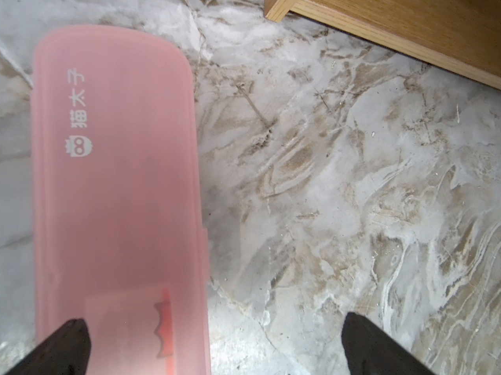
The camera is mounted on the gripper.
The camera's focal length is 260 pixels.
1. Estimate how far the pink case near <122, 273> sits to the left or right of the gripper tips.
Left 0.043 m.
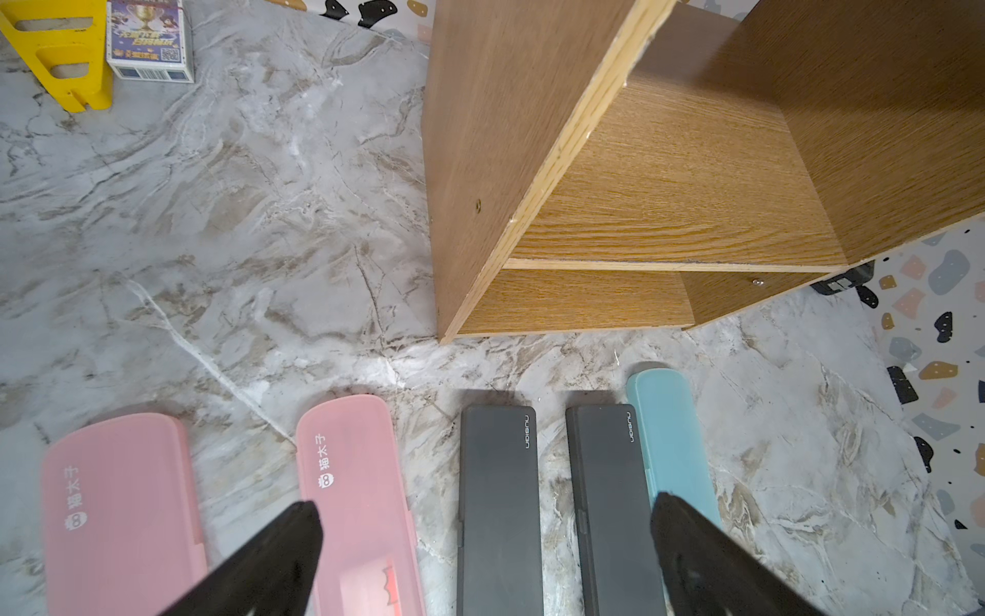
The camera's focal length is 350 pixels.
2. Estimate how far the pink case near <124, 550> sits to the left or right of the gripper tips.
Left 0.244 m.
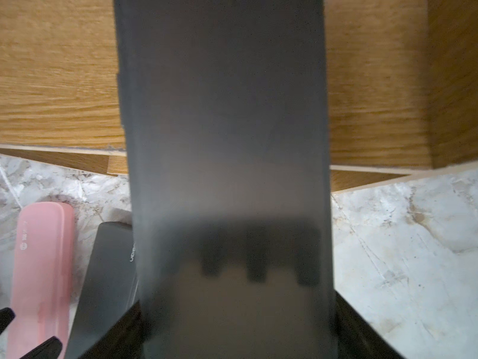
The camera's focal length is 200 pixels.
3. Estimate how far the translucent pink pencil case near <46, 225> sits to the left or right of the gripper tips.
Left 0.281 m.
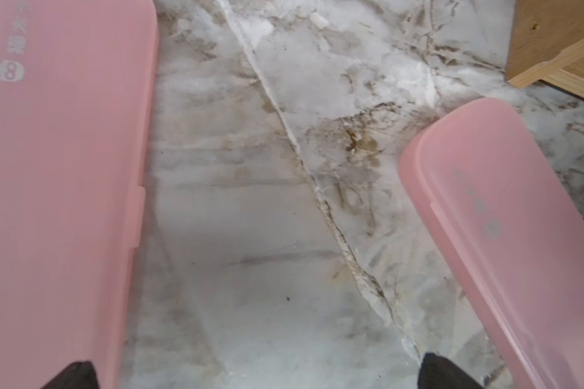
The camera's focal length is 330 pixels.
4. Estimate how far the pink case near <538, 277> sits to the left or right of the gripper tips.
Right 0.141 m.
